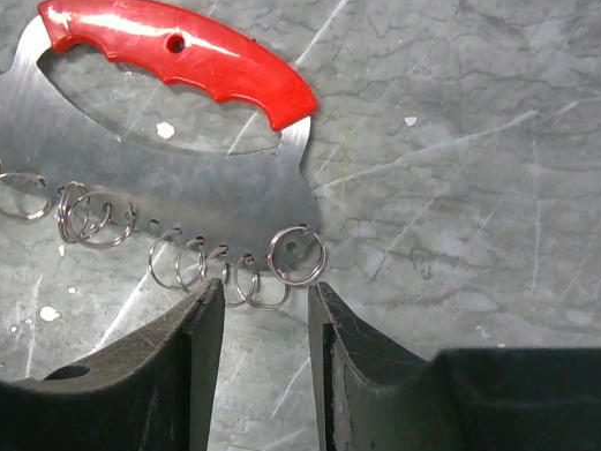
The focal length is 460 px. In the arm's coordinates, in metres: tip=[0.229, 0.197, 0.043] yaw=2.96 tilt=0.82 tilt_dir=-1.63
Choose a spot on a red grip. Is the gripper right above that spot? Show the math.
Red grip: at (163, 38)
Going straight down, the gripper lands at: (286, 270)
Gap right in the image ≈ -0.047 m
Gap up in the image ≈ 0.090 m
Image right, in the arm's axes = (cos(yaw), sin(yaw)) = (cos(2.96), sin(2.96)) = (-0.984, 0.181)
Image up, in the arm's axes = (-sin(yaw), cos(yaw)) = (-0.181, -0.984)
Move = gap right × image right + gap up × image up = -0.047 × (-0.984, 0.181) + 0.090 × (-0.181, -0.984) = (0.030, -0.097) m
Goal = tip + move = (0.229, 0.197) + (0.030, -0.097) = (0.259, 0.100) m
Distance to move = √(0.030² + (-0.097)²) = 0.102 m
Lined up (within 0.02 m)? 0.102 ≥ 0.02, so no
